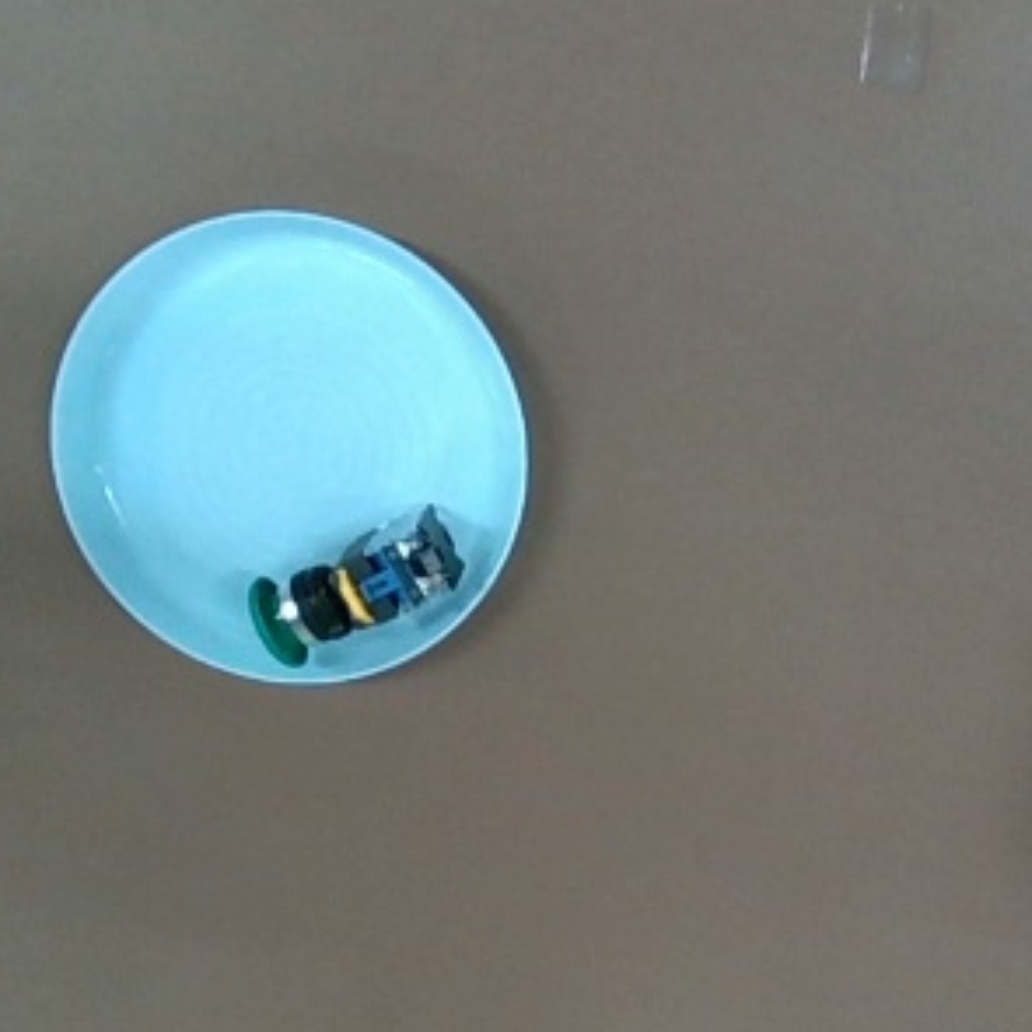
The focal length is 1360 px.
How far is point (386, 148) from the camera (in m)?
0.510
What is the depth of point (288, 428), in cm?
53.4
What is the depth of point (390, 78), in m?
0.503
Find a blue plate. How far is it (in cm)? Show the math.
Position in the image: (278, 383)
Endpoints: (117, 274), (461, 618)
Apparent size = sqrt((461 - 117)**2 + (618 - 274)**2) = 486 px
Actual size ~ 18.4 cm
Distance from the camera = focal length * actual size / apparent size = 1360 * 18.4 / 486 = 51.5 cm
